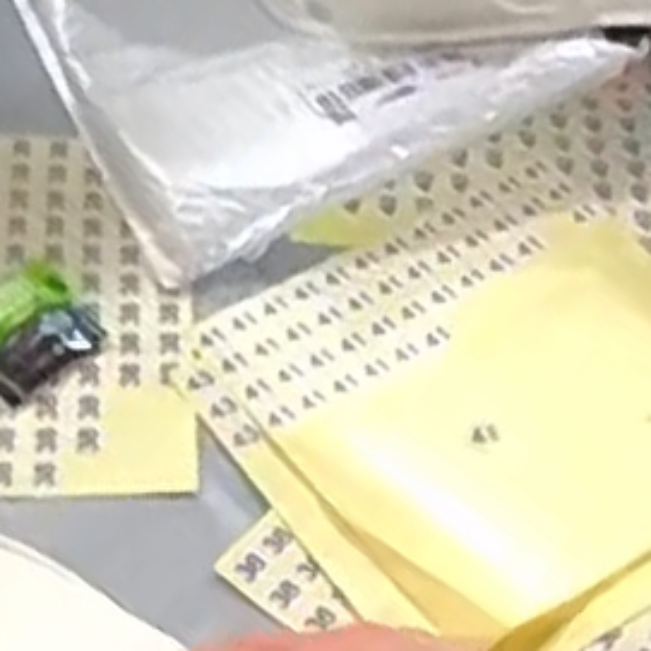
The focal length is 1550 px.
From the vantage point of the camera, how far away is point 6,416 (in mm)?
519

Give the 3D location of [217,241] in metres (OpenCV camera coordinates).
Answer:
(-0.040, -0.031, 0.569)

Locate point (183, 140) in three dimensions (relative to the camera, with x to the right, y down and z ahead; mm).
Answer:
(-54, -71, 591)

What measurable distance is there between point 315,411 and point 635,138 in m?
0.196

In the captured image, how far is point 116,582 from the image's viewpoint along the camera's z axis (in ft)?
1.582

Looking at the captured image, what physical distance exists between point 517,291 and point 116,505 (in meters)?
0.175

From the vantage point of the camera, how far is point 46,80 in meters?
0.626

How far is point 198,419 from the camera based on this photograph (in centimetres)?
52.5

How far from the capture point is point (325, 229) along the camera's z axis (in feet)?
1.943

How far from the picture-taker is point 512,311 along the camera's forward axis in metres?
0.573

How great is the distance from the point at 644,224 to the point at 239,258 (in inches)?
6.20

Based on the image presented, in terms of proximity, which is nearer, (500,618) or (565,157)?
(500,618)

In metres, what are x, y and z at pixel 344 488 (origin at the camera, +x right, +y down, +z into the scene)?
(0.006, 0.054, 0.510)

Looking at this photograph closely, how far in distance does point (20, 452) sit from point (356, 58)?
0.729 ft

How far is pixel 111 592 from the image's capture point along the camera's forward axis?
1.564 ft

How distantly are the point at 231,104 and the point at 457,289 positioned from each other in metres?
0.117

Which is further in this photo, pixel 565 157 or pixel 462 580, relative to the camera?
pixel 565 157

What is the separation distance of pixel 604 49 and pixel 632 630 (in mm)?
232

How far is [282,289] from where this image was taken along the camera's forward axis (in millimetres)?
567

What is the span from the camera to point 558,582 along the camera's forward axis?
19.58 inches
